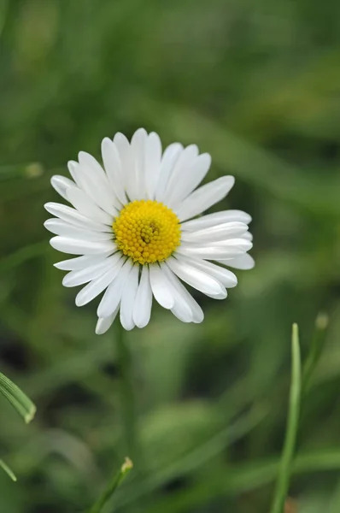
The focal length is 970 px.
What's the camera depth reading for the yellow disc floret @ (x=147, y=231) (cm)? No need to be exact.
around 10 centimeters
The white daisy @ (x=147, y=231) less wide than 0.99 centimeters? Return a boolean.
false
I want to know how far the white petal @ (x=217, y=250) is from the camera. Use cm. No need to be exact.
around 10 centimeters
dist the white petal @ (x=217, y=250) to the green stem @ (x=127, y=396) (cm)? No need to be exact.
around 2 centimeters
